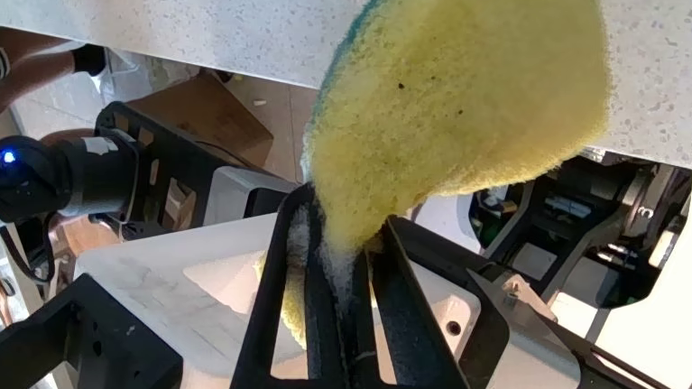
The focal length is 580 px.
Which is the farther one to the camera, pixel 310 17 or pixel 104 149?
pixel 104 149

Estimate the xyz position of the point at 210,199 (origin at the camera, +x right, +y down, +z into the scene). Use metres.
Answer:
(-0.138, 0.004, 0.574)

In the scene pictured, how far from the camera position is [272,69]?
1.489 ft

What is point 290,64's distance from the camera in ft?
1.447

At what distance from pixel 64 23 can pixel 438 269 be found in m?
0.494

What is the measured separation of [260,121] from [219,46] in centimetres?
135.8

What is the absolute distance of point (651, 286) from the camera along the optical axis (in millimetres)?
1016

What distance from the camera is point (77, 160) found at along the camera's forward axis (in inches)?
22.87

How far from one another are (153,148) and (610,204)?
0.759m

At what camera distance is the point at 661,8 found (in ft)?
0.946

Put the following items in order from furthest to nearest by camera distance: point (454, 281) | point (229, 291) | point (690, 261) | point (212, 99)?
point (212, 99), point (690, 261), point (454, 281), point (229, 291)

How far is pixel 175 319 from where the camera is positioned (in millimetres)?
296

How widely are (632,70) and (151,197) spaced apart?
1.627 ft

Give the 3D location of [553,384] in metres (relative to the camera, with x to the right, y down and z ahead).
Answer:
(0.139, 0.130, 0.407)

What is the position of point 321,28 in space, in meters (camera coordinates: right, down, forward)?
(-0.019, -0.115, 0.412)

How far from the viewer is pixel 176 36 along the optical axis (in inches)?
20.23

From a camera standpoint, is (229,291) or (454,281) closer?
(229,291)

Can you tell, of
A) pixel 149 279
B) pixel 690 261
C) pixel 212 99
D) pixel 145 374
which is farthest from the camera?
pixel 212 99

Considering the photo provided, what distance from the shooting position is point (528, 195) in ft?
3.453

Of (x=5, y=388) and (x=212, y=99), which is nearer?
(x=5, y=388)

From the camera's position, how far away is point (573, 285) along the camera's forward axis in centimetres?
117.4

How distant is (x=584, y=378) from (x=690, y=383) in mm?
779

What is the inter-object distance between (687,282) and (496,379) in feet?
2.272
